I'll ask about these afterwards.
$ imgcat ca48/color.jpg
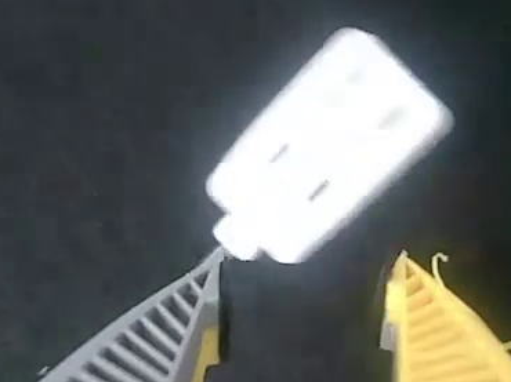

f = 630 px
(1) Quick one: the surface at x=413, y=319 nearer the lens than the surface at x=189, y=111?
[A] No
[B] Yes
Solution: B
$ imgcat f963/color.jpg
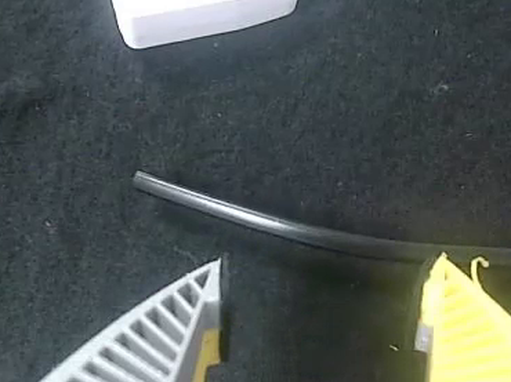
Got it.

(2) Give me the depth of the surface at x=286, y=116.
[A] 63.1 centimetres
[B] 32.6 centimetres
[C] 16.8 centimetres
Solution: C
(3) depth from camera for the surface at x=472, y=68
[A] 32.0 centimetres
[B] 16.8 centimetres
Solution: B
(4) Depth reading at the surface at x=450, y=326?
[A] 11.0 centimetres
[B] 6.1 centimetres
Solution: A
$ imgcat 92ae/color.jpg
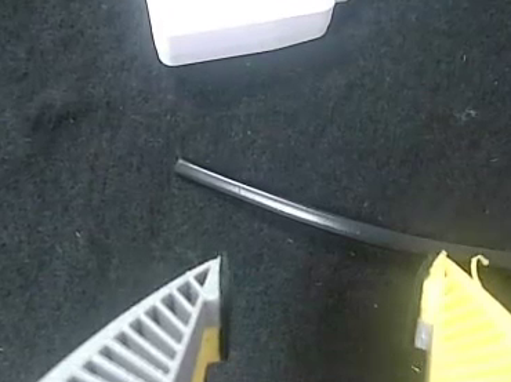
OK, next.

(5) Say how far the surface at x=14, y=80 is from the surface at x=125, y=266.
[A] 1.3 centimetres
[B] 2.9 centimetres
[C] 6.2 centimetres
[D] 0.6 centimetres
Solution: C
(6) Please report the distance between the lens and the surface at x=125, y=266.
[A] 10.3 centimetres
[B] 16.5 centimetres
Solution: B
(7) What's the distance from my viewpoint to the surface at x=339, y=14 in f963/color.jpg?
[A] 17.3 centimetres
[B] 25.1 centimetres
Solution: A
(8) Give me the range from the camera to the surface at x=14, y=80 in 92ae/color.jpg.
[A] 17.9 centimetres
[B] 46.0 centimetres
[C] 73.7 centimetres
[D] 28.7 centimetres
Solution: A
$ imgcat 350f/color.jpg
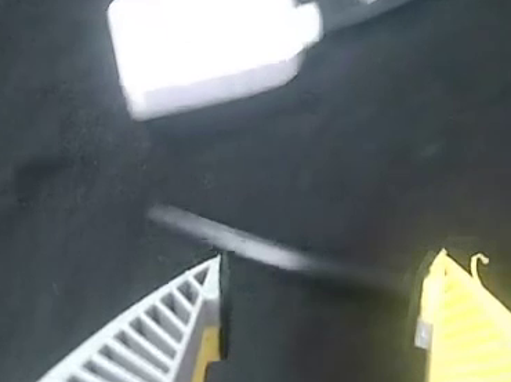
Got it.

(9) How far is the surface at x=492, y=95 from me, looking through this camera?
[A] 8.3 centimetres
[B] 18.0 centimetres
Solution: B
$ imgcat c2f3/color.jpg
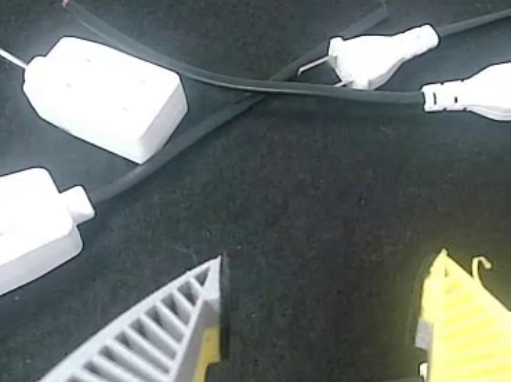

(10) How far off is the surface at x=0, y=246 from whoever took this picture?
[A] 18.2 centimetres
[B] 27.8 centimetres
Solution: A
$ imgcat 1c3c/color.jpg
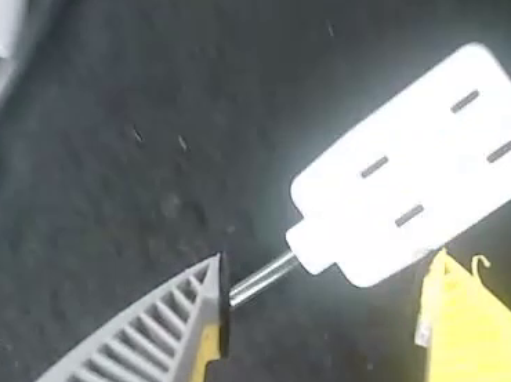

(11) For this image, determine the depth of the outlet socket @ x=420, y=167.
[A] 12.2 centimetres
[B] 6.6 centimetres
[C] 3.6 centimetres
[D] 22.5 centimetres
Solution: A
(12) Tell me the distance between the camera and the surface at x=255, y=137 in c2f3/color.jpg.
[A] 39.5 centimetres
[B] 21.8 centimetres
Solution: B
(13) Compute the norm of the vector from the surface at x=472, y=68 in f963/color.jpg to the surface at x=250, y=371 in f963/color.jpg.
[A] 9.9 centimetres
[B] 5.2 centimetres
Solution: A
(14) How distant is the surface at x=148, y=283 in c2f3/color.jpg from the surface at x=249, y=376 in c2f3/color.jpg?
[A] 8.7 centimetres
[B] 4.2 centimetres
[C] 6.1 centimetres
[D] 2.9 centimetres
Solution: B
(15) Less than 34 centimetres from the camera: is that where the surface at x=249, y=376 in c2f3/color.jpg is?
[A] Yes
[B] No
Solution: A
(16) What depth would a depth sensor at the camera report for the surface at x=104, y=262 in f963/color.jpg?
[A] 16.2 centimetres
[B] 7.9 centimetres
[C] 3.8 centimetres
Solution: A
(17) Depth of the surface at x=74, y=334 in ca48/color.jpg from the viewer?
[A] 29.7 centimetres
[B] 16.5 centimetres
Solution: B
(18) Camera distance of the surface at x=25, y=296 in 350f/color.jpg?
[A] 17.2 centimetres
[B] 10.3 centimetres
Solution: A
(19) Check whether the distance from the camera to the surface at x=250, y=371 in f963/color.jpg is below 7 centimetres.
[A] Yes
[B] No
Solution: B
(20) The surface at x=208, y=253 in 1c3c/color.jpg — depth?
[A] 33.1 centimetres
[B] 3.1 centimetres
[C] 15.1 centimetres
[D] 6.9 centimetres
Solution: C
